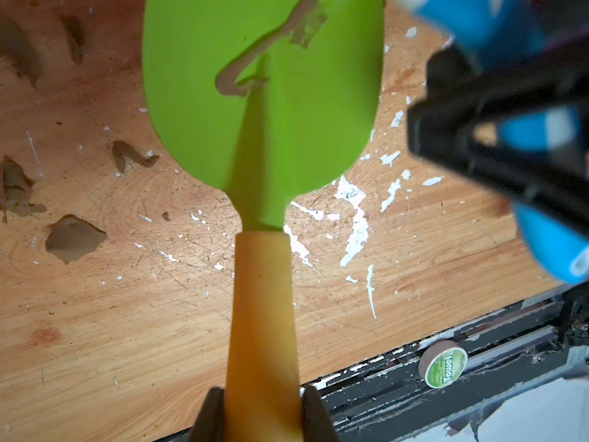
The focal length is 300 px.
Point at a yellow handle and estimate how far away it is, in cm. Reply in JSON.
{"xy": [263, 434], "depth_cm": 7.0}
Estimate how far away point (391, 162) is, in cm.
19.8
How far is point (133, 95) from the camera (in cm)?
15.0
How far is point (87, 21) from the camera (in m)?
0.14
